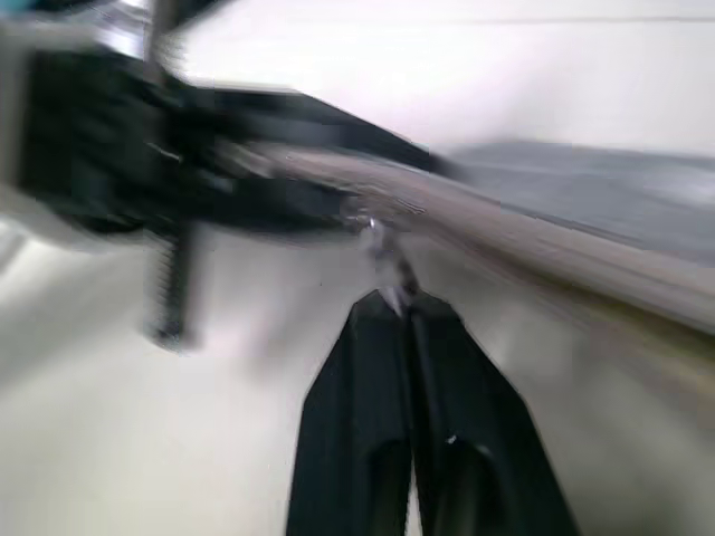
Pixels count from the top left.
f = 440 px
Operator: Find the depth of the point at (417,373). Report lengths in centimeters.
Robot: Depth: 6.8 cm.
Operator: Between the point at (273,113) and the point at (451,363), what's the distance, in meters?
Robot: My estimate is 0.068 m.
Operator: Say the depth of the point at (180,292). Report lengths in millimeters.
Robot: About 124 mm.
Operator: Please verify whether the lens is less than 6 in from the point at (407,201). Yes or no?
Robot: yes
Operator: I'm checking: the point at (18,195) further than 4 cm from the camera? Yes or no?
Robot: yes
